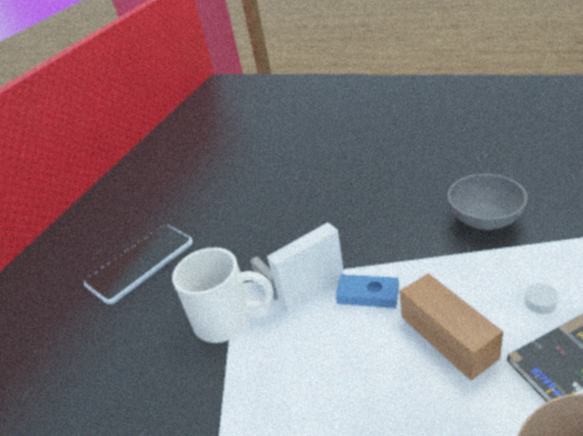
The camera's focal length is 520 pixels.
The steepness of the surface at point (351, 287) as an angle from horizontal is 0 degrees.
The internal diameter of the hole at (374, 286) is 2.0 centimetres.
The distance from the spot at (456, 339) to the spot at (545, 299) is 14.4 centimetres.
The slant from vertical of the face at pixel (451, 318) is 90 degrees.
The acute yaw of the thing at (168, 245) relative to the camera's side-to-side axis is 48 degrees.
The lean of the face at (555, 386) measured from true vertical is 90 degrees.
